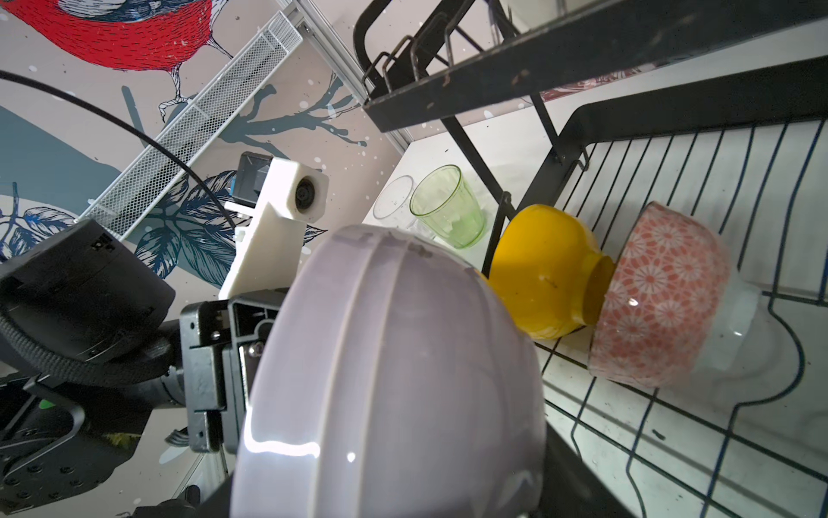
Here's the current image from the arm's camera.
> how long is the thing, the pink-patterned bowl at (662, 299)
No need to be exact.
10cm
> Any idea how far the pink-patterned bowl at (662, 299) is from the glossy yellow bowl at (550, 276)? No need to be exact.
7cm
> I want the one farther from the camera, the pink-patterned bowl at (662, 299) or the glossy yellow bowl at (550, 276).
the glossy yellow bowl
